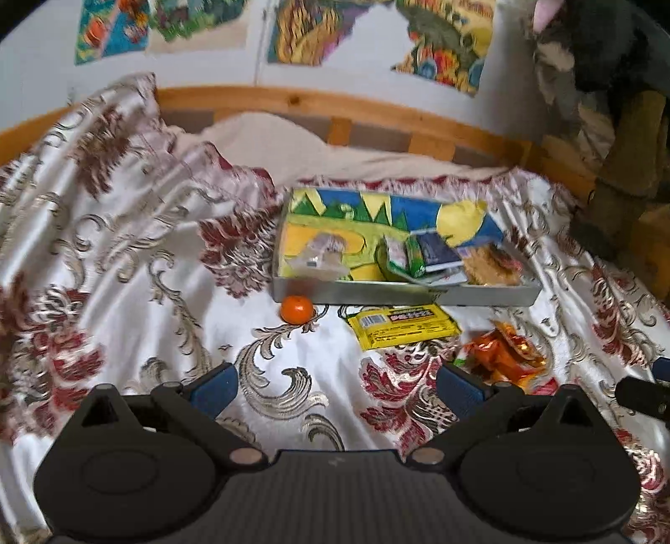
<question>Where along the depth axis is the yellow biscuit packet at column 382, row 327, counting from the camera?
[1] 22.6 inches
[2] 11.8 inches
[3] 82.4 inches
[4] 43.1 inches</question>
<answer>[2]</answer>
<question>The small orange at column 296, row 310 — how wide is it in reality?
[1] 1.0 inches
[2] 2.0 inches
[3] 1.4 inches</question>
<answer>[3]</answer>
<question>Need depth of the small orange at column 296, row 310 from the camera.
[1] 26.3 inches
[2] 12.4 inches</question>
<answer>[2]</answer>
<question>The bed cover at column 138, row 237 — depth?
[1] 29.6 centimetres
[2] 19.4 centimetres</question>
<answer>[1]</answer>
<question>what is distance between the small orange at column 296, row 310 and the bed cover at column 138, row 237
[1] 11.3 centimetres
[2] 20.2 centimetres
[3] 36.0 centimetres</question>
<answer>[2]</answer>
